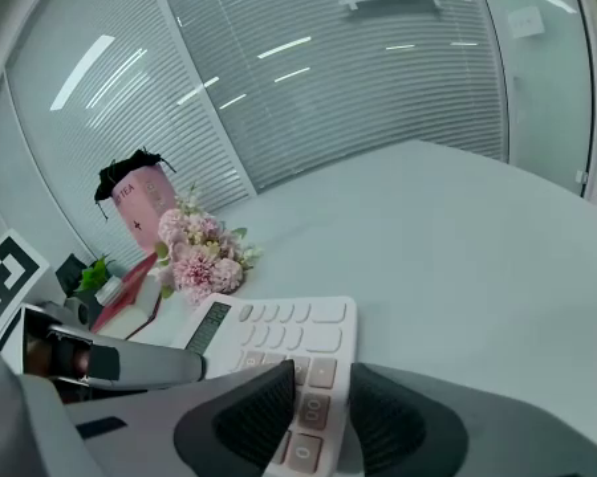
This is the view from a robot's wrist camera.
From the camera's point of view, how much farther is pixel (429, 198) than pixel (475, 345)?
The gap is 170 mm.
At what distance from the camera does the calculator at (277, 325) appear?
130 mm, roughly.
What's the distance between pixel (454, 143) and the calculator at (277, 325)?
I get 909 mm.
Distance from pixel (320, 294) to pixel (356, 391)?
It comes to 108 mm.
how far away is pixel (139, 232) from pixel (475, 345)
They're about 811 mm apart.
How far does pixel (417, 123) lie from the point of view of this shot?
Roughly 614 mm from the viewpoint.
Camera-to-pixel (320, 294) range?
Its depth is about 189 mm.
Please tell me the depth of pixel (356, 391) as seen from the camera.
85 mm.
